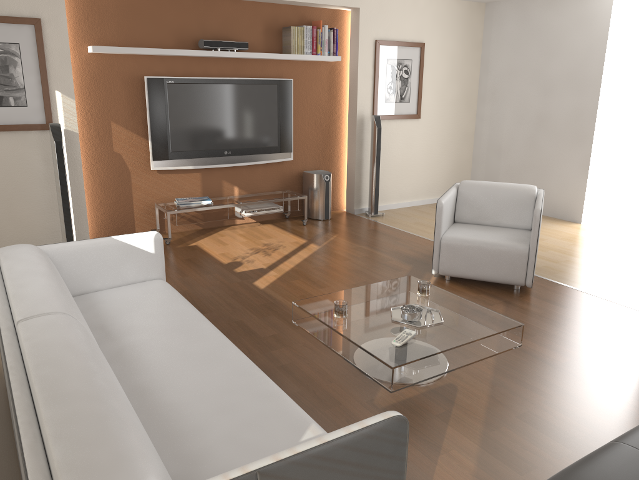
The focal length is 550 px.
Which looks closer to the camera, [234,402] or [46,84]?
[234,402]

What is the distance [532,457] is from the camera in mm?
2344

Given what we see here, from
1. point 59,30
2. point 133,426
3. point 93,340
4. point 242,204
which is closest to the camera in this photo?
point 133,426

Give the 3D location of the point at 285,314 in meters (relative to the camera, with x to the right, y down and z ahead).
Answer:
(-0.23, 0.50, 3.76)

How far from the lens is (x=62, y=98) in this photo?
15.4ft

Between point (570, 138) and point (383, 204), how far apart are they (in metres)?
2.26

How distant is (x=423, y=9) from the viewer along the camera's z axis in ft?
21.4

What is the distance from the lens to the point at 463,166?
7.50 metres

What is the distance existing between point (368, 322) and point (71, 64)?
12.2ft

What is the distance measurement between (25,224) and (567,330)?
437 centimetres

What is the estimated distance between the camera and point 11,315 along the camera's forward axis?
84.2 inches

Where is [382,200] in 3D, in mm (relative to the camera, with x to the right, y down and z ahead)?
(787, -485, 6876)

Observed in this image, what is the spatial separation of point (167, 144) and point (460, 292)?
314 cm

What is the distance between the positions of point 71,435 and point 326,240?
4315 millimetres

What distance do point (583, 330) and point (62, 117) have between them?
4384 millimetres

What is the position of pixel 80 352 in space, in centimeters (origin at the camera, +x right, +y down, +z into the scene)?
(-74, 35, 172)

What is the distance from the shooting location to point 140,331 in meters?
2.61

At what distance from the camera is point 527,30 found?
21.5ft

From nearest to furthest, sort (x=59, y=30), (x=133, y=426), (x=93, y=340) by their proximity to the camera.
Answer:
1. (x=133, y=426)
2. (x=93, y=340)
3. (x=59, y=30)

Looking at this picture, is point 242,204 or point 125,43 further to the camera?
point 242,204

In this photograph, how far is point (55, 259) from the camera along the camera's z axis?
297cm

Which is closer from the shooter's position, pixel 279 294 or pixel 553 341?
pixel 553 341

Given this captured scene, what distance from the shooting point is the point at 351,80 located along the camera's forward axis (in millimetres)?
6368
